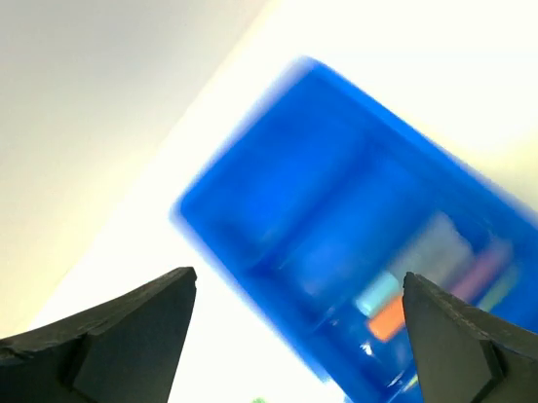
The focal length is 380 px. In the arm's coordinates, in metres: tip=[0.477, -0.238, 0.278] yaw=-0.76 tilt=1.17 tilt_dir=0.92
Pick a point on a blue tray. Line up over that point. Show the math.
Blue tray: at (341, 213)
Where the gripper would land: (365, 318)
Offset right in the picture ≈ -0.022 m
Offset up in the picture ≈ 0.109 m
Picture right, in the arm's axes = (cos(yaw), sin(yaw)) = (cos(-0.76), sin(-0.76)) = (0.725, -0.689)
Picture up, in the arm's axes = (-sin(yaw), cos(yaw)) = (0.689, 0.725)
Move = offset right * picture right + offset up * picture up = -0.022 * (0.725, -0.689) + 0.109 * (0.689, 0.725) = (0.059, 0.094) m
Goal = tip + move = (0.477, -0.238) + (0.059, 0.094) = (0.536, -0.144) m
Distance to move = sqrt(0.059^2 + 0.094^2) = 0.111 m
Lined up already (within 0.02 m)? 0.111 >= 0.02, so no
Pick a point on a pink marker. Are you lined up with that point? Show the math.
Pink marker: at (488, 263)
Where the gripper would land: (365, 318)
Offset right in the picture ≈ 0.111 m
Offset up in the picture ≈ 0.045 m
Picture right, in the arm's axes = (cos(yaw), sin(yaw)) = (cos(-0.76), sin(-0.76)) = (0.725, -0.689)
Picture up, in the arm's axes = (-sin(yaw), cos(yaw)) = (0.689, 0.725)
Move = offset right * picture right + offset up * picture up = 0.111 * (0.725, -0.689) + 0.045 * (0.689, 0.725) = (0.111, -0.044) m
Goal = tip + move = (0.477, -0.238) + (0.111, -0.044) = (0.588, -0.282) m
Distance to move = sqrt(0.111^2 + (-0.044)^2) = 0.119 m
Lined up (within 0.02 m)? 0.119 >= 0.02, so no
